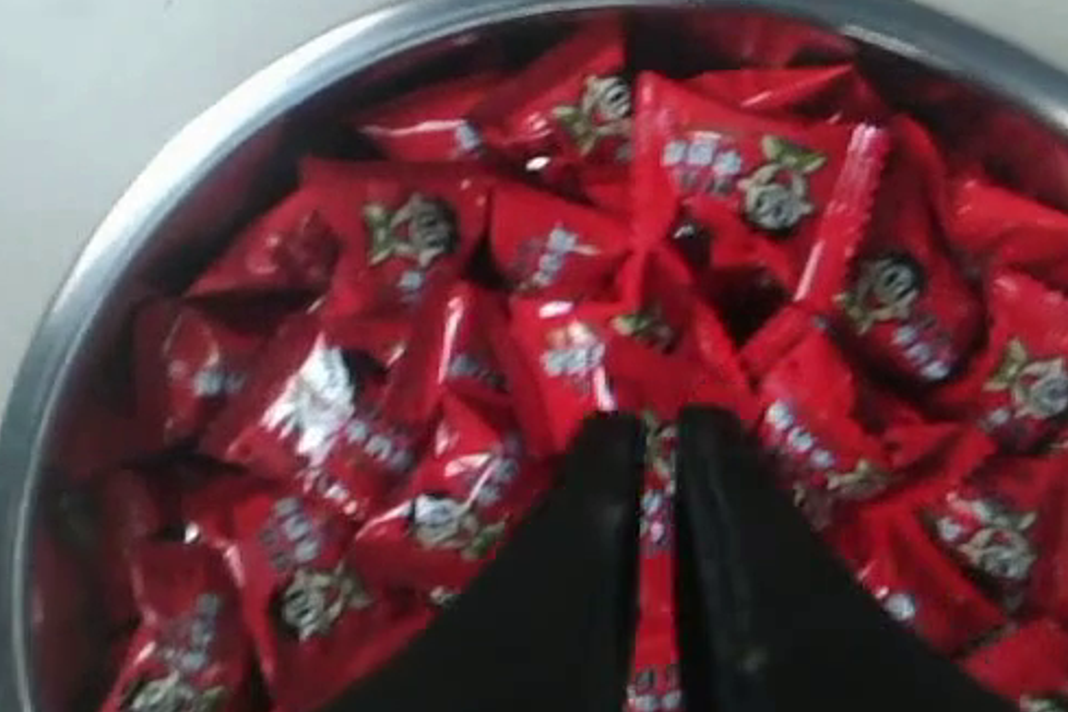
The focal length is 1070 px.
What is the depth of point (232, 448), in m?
0.20
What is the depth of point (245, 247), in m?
0.19
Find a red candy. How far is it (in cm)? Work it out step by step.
Pixel: (178, 708)
Opposite edges: (127, 652), (250, 688)
Apparent size = √((250 - 127)² + (688 - 652)²) = 128 px
Actual size ≈ 2.2 cm
Depth = focal length × actual size / apparent size = 1070 × 2.2 / 128 = 18.4 cm
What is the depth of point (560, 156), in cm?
19.0
